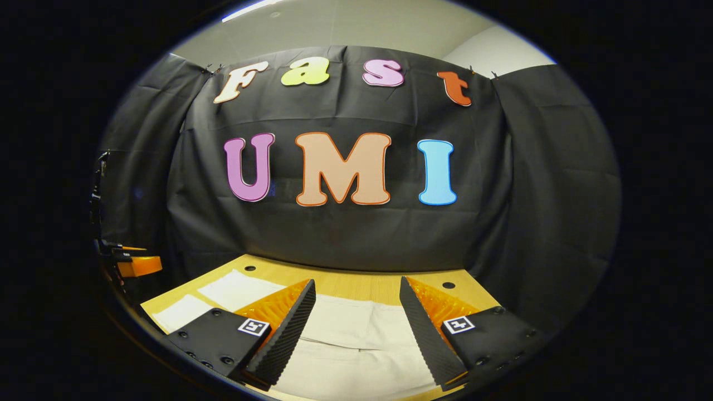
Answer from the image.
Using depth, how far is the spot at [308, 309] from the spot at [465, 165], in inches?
28.0 in

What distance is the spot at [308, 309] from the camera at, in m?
0.114 m

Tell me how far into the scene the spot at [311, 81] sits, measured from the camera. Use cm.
54.2 cm

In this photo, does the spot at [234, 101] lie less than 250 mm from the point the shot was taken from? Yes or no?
No

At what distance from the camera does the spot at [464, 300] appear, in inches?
17.2 in

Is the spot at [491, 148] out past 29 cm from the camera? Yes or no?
Yes

